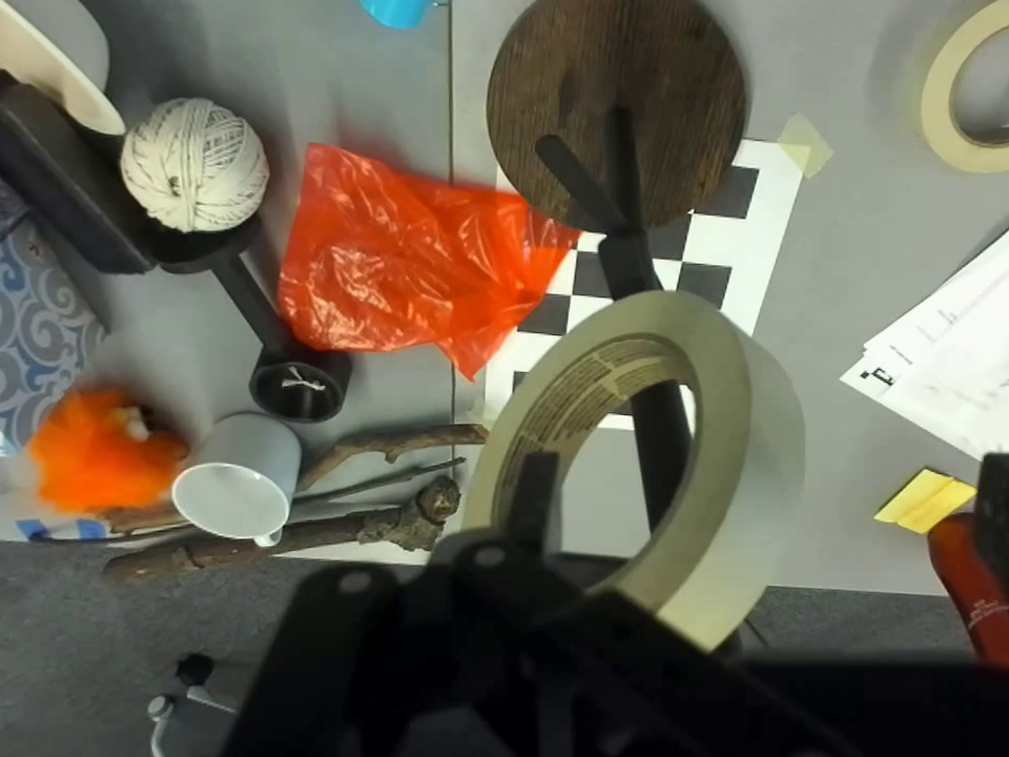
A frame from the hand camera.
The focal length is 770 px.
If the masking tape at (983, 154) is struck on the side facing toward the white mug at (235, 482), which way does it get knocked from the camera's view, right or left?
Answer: right
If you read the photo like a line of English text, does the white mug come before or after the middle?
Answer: before
